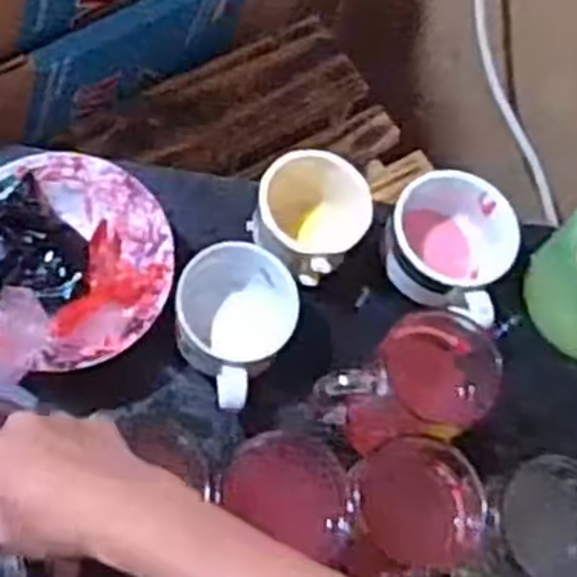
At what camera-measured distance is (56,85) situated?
2.569ft

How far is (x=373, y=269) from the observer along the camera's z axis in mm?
726

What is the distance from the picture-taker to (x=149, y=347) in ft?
2.26

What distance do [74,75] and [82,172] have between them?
0.529 ft

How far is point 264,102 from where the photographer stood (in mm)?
902

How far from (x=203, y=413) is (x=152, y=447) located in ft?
0.13

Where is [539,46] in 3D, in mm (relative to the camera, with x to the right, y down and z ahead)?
(250, -242, 972)

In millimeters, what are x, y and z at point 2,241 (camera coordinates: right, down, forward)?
(-196, -31, 645)

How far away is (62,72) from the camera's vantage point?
0.78 meters

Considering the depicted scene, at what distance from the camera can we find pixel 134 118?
0.86m

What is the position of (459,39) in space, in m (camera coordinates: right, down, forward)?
(0.178, -0.261, 1.006)

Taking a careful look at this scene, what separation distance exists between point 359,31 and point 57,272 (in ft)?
1.80

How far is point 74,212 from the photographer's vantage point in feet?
2.27

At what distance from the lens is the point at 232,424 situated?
0.67 m

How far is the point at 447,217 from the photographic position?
749mm
